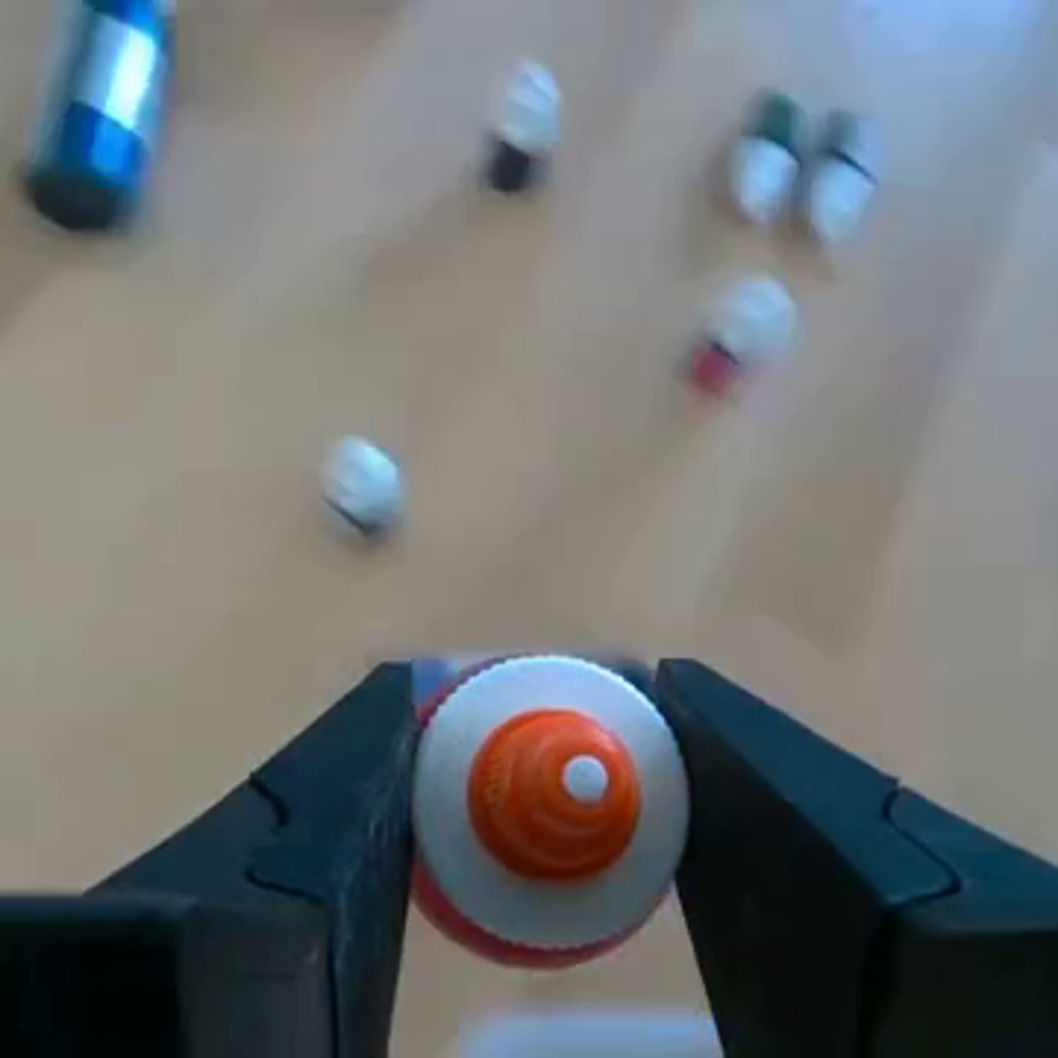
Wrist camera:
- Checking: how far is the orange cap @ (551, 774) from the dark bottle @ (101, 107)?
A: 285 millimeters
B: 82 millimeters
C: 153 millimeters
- A: 285 millimeters
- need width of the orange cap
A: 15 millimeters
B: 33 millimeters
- A: 15 millimeters
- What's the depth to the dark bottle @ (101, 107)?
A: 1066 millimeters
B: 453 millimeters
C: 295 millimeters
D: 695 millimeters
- C: 295 millimeters
